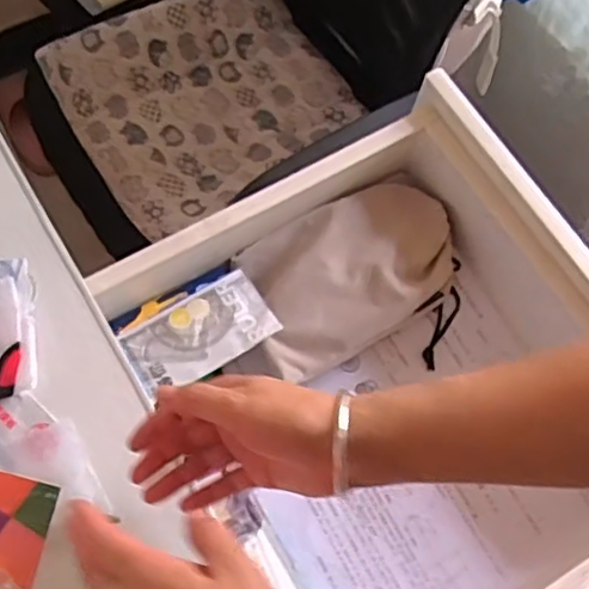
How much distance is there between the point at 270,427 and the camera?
399 millimetres

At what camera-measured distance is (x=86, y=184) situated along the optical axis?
3.467 ft

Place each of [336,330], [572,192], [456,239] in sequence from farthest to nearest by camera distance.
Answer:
[572,192]
[456,239]
[336,330]

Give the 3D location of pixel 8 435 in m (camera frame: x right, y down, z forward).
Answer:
(-0.208, 0.104, 0.519)

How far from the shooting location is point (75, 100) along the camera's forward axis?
1.069 m

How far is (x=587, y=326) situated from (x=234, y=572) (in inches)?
16.71

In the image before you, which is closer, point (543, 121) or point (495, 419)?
point (495, 419)

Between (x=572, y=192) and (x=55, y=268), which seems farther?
(x=572, y=192)

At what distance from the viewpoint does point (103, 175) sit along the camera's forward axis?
1.036m

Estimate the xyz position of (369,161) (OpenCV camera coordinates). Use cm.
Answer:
(7.0, -12.3, 70.8)

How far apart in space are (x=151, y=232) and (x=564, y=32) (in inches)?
28.15

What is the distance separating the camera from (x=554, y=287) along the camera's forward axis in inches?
25.83

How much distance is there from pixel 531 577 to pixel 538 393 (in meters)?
0.321

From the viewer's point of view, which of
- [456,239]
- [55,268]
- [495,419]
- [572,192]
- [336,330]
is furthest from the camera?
[572,192]

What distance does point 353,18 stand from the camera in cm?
115.6

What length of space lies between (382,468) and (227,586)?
0.376ft

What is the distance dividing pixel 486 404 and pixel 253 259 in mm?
353

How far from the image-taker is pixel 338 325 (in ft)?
2.194

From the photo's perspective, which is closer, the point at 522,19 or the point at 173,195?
the point at 173,195

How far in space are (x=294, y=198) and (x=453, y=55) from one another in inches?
21.27

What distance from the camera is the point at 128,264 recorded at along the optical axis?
0.620m

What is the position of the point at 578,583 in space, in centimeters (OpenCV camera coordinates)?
(21.3, 21.8, 54.2)

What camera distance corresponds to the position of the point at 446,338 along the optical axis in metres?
0.718
